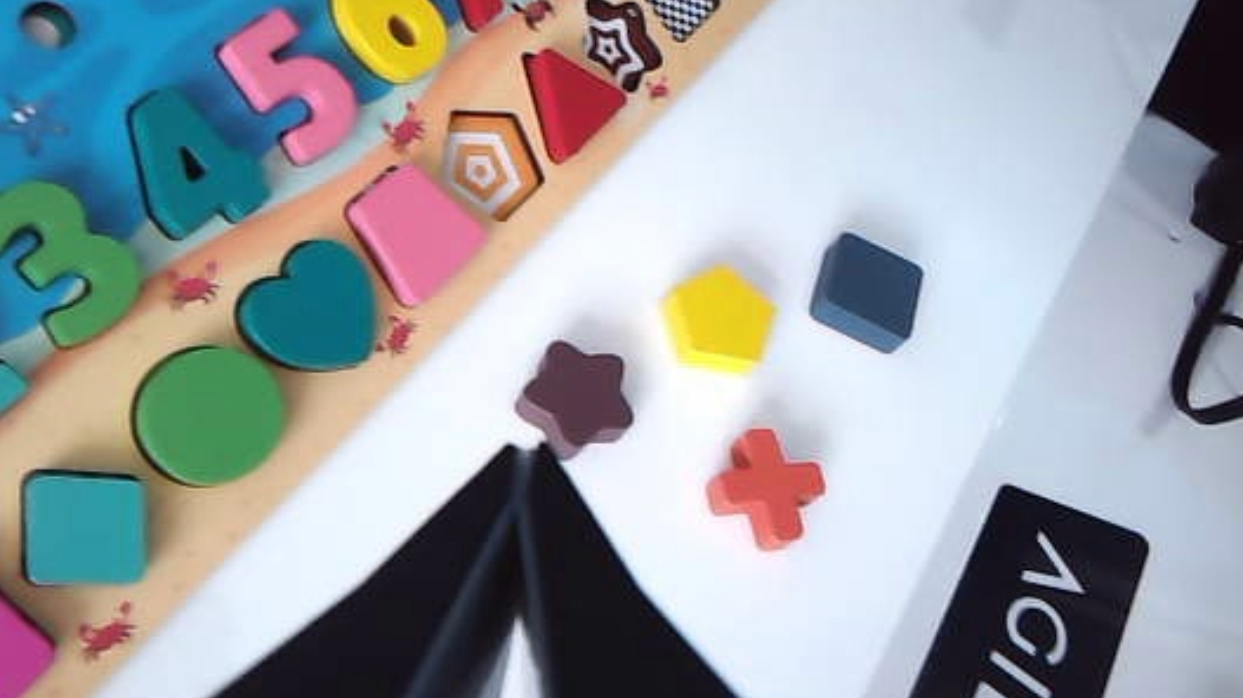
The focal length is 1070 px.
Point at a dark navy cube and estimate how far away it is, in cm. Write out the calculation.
Location: (864, 298)
Endpoints: (821, 269), (914, 316)
Size in pixels = √((914 − 821)² + (316 − 269)²) = 104 px
Real size ≈ 3.5 cm
Distance from the camera = focal length × real size / size in pixels = 1070 × 3.5 / 104 = 36.0 cm
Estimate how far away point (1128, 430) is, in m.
0.434
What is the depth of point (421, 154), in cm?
33.0
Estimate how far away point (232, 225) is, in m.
0.300
